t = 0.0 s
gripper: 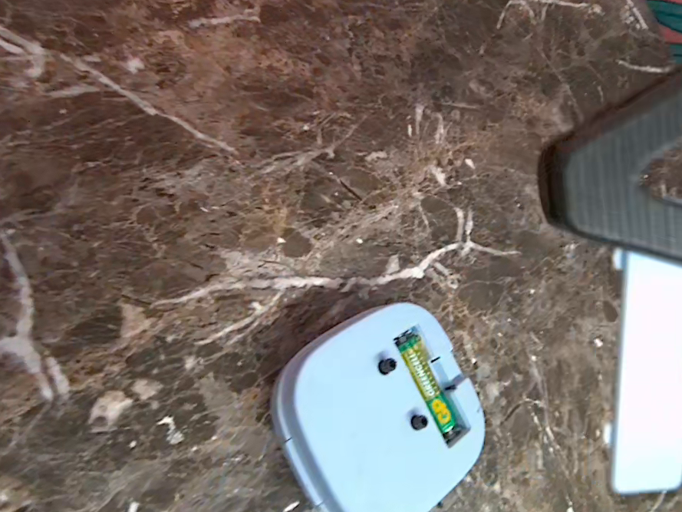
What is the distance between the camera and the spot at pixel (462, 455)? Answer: Approx. 248 mm
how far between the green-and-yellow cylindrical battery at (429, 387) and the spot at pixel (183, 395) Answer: Approx. 114 mm
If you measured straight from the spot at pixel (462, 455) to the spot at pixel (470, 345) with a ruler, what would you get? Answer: Approx. 81 mm
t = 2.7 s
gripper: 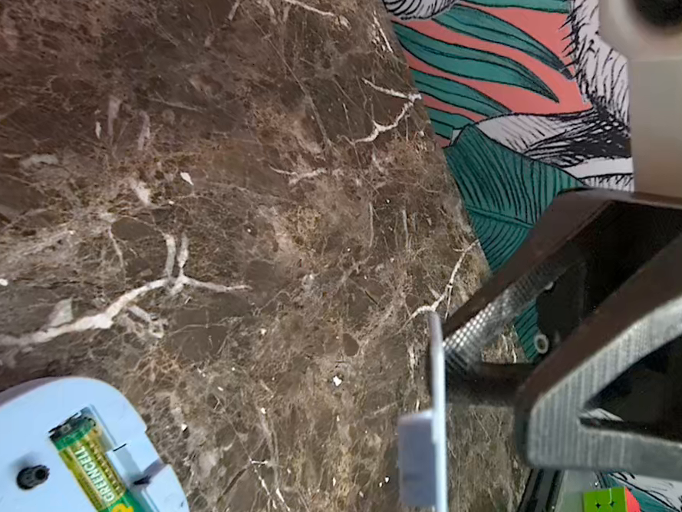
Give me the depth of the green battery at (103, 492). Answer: Approx. 211 mm
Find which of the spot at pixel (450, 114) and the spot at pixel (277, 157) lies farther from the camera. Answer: The spot at pixel (450, 114)
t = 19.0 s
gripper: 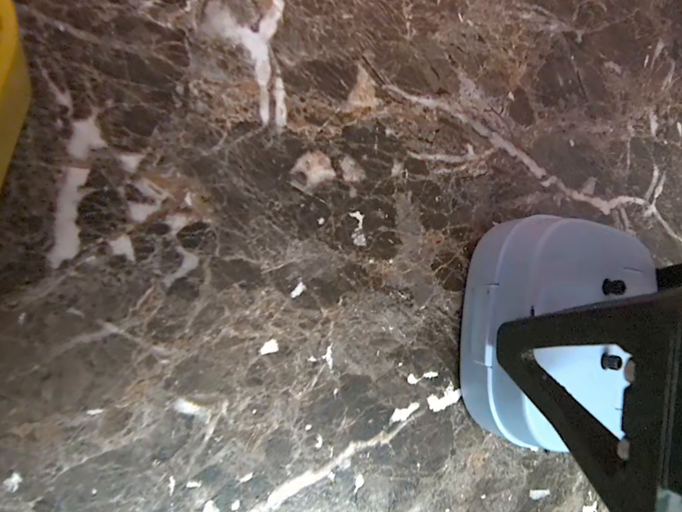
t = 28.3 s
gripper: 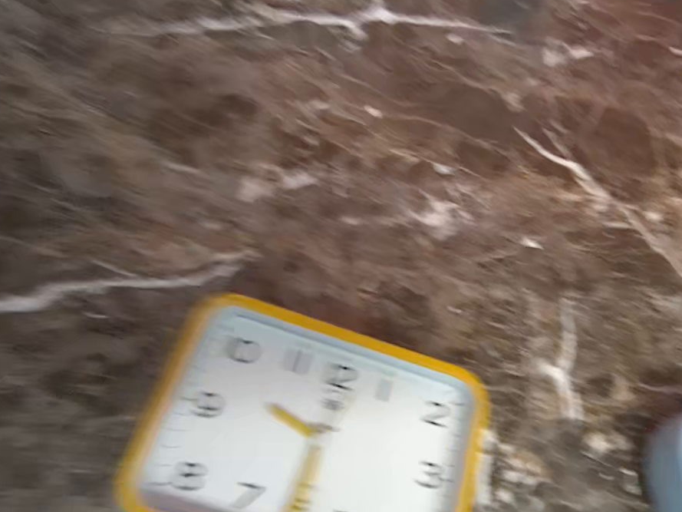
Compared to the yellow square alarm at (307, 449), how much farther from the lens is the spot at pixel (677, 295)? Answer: Approx. 67 mm
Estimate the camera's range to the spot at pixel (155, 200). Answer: Approx. 326 mm
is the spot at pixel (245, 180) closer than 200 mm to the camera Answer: Nope
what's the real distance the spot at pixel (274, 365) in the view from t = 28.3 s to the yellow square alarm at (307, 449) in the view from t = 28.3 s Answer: Approx. 41 mm
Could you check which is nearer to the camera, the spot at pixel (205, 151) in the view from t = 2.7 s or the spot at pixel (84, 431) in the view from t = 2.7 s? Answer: The spot at pixel (84, 431) in the view from t = 2.7 s
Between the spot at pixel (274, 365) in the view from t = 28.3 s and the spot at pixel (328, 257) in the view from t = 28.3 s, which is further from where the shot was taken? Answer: The spot at pixel (328, 257) in the view from t = 28.3 s
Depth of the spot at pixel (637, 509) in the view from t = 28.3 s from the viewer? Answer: Approx. 261 mm
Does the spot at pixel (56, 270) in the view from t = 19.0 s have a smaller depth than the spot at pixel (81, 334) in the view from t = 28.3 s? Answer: Yep
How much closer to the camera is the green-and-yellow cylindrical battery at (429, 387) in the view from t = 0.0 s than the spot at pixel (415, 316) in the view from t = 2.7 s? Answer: 214 mm
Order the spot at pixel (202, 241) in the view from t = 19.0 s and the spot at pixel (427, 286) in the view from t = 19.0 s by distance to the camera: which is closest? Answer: The spot at pixel (202, 241) in the view from t = 19.0 s
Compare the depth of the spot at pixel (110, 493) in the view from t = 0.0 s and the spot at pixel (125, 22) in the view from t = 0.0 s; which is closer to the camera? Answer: The spot at pixel (110, 493) in the view from t = 0.0 s
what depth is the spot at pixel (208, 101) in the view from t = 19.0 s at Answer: Approx. 175 mm
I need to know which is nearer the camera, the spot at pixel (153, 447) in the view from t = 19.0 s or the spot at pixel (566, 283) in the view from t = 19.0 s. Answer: The spot at pixel (153, 447) in the view from t = 19.0 s
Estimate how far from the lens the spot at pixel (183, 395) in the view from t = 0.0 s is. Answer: Approx. 252 mm
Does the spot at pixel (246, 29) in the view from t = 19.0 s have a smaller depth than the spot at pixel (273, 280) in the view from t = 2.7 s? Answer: Yep
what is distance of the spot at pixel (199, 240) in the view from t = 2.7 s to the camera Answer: Approx. 322 mm
